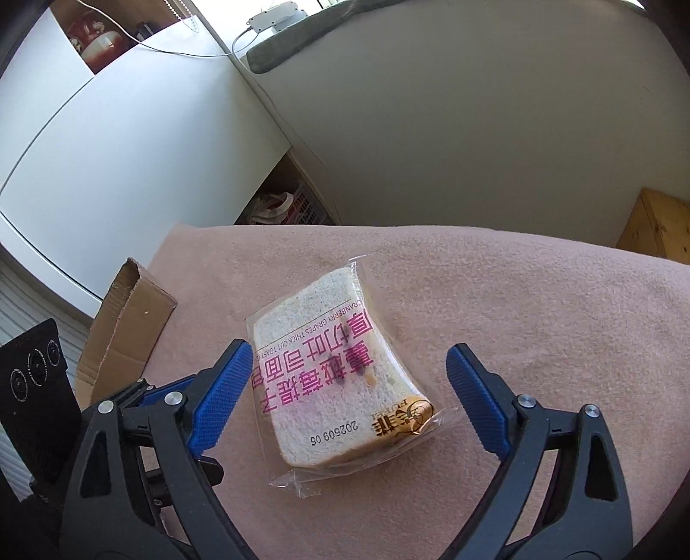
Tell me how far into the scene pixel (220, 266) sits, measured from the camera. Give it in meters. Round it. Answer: About 0.28 meters.
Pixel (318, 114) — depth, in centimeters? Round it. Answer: I'd estimate 56 centimeters.
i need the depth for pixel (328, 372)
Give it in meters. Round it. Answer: Pixel (328, 372) sits about 0.12 meters away.
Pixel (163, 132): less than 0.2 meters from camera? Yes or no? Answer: No
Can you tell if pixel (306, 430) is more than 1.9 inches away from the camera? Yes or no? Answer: Yes
